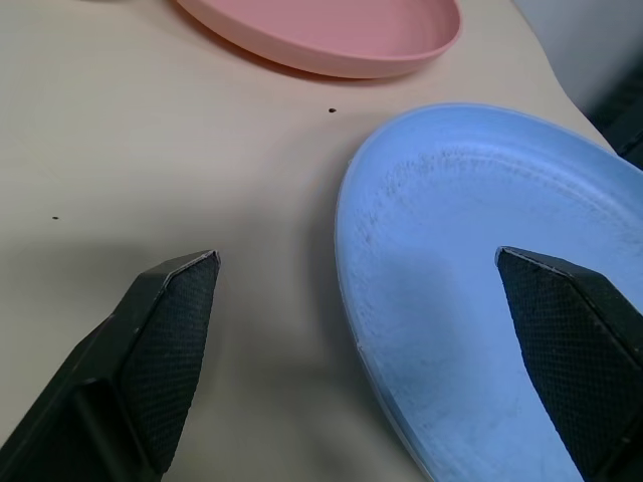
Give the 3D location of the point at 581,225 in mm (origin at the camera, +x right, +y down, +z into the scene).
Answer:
(138, -7, 206)

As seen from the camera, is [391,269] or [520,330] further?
[391,269]

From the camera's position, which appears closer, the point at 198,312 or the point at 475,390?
the point at 198,312

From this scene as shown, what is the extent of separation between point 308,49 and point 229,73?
0.044 meters

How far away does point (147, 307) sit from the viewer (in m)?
0.067

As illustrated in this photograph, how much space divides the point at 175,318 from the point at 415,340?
0.084 m

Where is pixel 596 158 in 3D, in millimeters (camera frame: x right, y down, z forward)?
(148, -43, 209)

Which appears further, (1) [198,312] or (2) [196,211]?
(2) [196,211]

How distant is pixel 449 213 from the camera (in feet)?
0.587

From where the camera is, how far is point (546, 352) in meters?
0.081

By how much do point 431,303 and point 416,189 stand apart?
0.055 m

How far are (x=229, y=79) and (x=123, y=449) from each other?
0.587ft

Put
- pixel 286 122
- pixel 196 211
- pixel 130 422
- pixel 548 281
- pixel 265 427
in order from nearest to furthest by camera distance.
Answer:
pixel 130 422 < pixel 548 281 < pixel 265 427 < pixel 196 211 < pixel 286 122

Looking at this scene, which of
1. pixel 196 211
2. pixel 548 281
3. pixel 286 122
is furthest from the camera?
pixel 286 122

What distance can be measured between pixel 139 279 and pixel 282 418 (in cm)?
6.1

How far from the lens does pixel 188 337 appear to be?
0.080 m

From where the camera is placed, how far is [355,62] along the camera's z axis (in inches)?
7.63

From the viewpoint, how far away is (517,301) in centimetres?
9.3

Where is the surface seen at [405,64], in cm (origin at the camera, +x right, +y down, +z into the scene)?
(4.7, -9.4, 21.2)

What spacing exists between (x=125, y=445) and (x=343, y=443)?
68mm

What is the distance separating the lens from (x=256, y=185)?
0.163m

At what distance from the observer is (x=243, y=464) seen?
100 millimetres

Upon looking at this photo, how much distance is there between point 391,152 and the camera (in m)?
0.167
